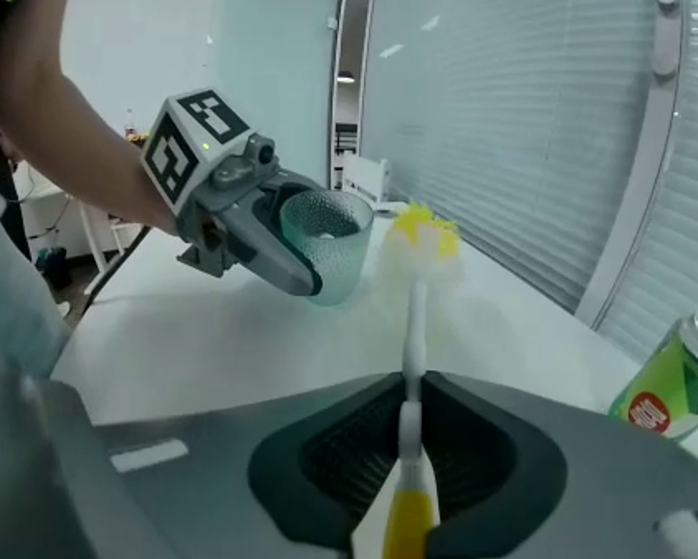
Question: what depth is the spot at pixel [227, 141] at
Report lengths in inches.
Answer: Looks like 6.8 inches.

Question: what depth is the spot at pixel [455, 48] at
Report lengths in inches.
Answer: Looks like 15.5 inches.

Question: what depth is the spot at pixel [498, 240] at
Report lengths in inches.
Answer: Looks like 16.6 inches.

